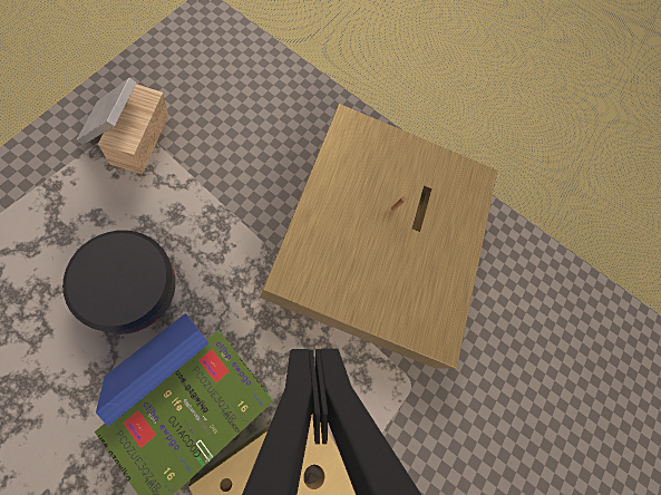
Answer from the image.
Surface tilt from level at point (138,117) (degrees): 0 deg
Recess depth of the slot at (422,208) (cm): 1.4 cm
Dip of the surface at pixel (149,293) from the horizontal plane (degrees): 0 deg
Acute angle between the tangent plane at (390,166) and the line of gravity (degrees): 90 deg
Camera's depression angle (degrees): 69 deg
